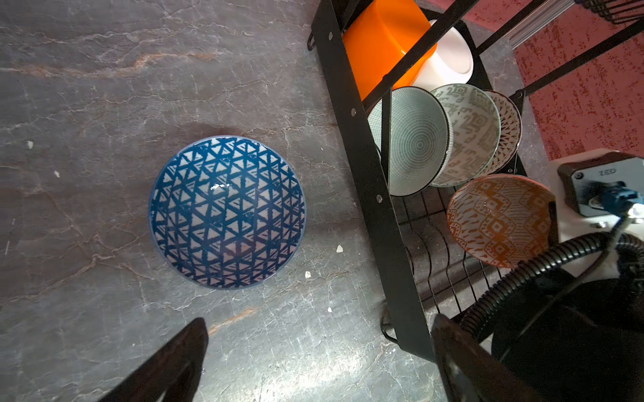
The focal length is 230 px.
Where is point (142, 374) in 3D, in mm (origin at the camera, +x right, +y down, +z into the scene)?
(-52, 48, 66)

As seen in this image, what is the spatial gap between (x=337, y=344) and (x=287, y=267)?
9.5 cm

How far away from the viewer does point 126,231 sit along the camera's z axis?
7.69 inches

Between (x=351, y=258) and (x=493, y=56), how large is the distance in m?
0.620

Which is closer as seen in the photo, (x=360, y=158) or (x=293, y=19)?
(x=360, y=158)

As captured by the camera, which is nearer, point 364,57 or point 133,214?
point 133,214

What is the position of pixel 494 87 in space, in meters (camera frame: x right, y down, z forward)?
(0.403, -0.242, 0.522)

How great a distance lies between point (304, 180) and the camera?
27.4cm

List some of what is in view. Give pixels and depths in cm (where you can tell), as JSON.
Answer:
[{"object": "plain white bowl", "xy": [449, 59], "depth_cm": 32.2}, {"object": "black wire two-tier dish rack", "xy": [366, 156]}, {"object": "plain orange bowl", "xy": [383, 42], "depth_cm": 24.3}, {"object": "pale grey-green ringed bowl", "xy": [411, 142], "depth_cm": 26.3}, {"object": "blue triangle-patterned bowl", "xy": [226, 212], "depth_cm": 22.2}, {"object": "grey-patterned bowl", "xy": [470, 132], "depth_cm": 30.0}]

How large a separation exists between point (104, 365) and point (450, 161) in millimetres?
416

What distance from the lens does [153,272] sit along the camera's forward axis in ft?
0.643

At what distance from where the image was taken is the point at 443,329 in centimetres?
8.7

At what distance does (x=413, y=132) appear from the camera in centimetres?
25.8

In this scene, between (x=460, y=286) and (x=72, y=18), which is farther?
(x=460, y=286)

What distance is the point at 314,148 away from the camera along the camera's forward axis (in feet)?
0.952

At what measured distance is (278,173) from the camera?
0.215 metres

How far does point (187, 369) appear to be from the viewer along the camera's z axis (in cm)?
8.2

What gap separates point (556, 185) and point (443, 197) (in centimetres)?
16.7
